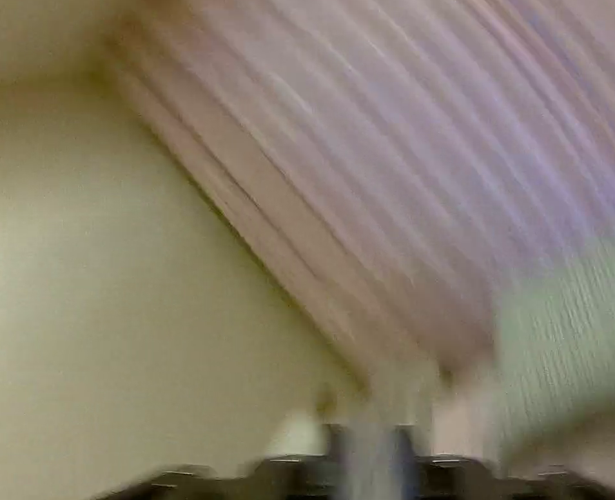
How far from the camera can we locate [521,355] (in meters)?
0.695

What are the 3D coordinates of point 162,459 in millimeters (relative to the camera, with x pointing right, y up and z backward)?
(-434, -584, -1256)

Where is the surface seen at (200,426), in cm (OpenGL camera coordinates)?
(-34.2, -53.2, -140.2)

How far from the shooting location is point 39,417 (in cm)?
109.5

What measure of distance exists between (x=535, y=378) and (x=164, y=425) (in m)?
1.075

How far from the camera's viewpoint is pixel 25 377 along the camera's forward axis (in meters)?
1.132

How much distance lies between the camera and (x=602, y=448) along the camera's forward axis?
0.573 metres

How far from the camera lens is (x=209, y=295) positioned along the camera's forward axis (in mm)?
1711

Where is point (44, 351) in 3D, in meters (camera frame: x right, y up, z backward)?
(-0.757, -0.257, -1.211)

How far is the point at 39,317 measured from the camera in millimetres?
1257

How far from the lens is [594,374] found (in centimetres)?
58.7

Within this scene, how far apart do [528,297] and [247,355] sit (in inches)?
44.56

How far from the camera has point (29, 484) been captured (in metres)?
0.974

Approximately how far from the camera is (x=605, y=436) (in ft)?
1.877
